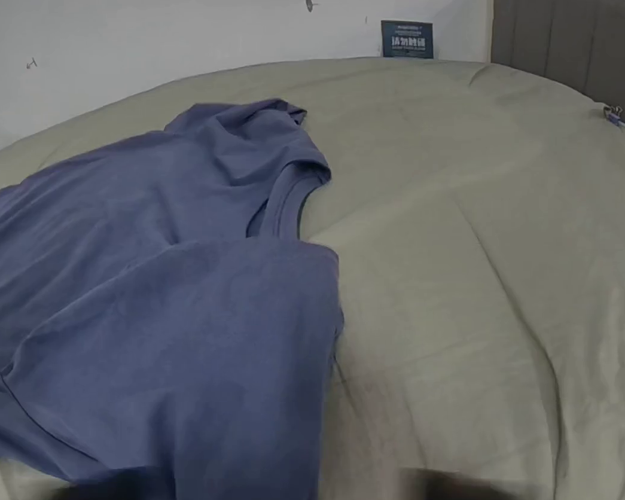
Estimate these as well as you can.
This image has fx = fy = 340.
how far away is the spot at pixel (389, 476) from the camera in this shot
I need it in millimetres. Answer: 126
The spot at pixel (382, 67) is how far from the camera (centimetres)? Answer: 74.3
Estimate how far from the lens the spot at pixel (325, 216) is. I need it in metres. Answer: 0.274
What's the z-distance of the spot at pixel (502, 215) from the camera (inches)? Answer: 10.6
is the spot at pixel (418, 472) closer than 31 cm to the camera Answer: Yes.
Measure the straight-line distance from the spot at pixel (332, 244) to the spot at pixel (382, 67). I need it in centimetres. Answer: 68.0
